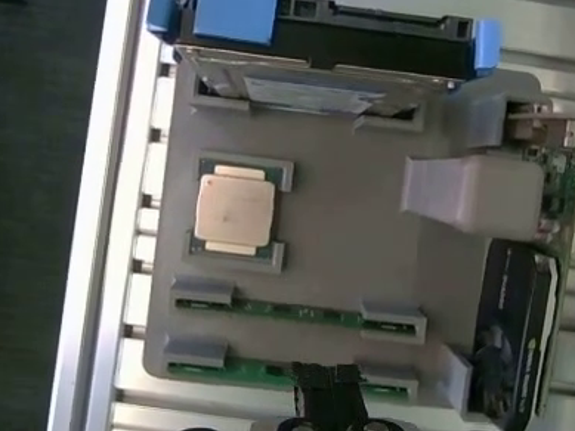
depth to the flat grey holder @ (343, 251) = 348 millimetres.
more remote of the ram sticks @ (300, 312) and point (43, 43) = Point (43, 43).
the processor chip @ (235, 211) → the ram sticks @ (300, 312) length = 69 millimetres.
line length point (320, 158) to the flat grey holder @ (343, 251) = 57 millimetres.
